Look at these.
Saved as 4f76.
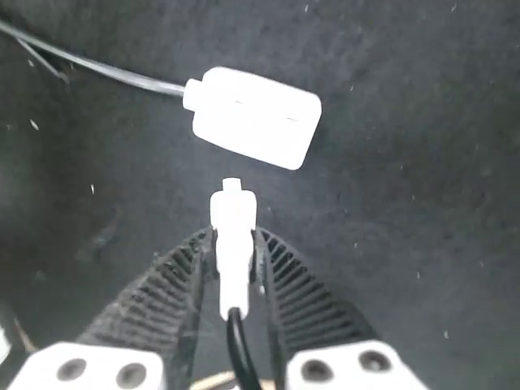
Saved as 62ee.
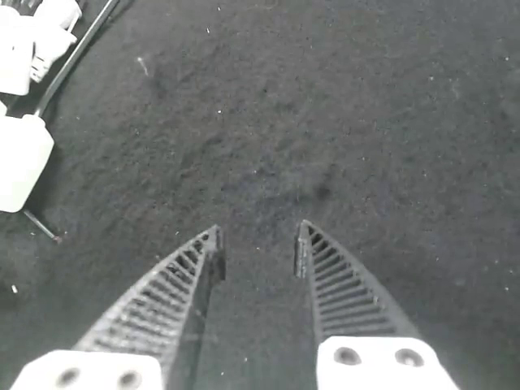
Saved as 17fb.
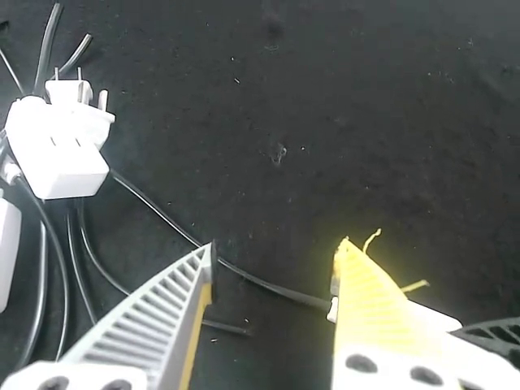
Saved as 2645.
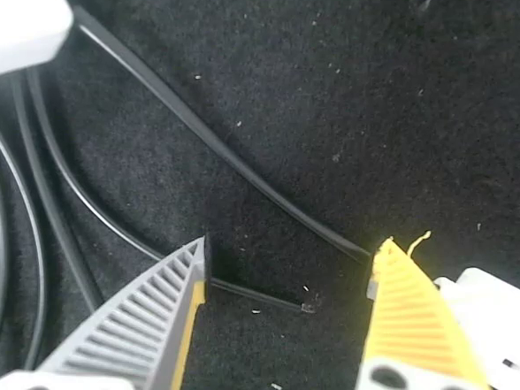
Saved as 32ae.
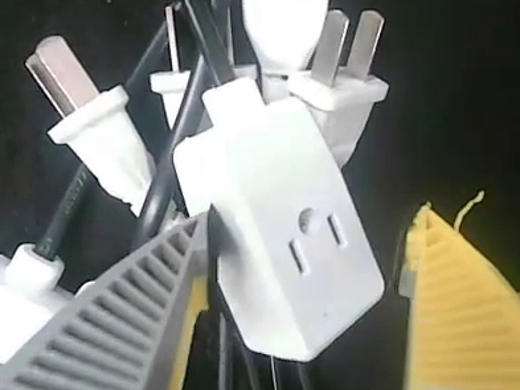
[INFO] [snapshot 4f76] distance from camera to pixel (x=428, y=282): 19.7 centimetres
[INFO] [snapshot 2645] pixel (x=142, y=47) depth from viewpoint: 11.6 centimetres
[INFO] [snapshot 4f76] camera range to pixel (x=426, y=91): 16.0 centimetres
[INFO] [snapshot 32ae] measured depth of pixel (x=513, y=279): 15.2 centimetres
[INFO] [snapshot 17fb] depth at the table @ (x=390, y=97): 26.2 centimetres
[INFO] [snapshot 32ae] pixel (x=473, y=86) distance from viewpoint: 14.2 centimetres
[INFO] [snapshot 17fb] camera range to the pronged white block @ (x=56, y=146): 17.4 centimetres
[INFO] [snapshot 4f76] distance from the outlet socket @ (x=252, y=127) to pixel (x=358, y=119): 4.9 centimetres
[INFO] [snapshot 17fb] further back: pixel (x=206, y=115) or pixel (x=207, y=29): pixel (x=207, y=29)
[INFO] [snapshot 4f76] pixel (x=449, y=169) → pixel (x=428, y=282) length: 6.4 centimetres
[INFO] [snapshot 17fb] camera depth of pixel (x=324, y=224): 20.9 centimetres
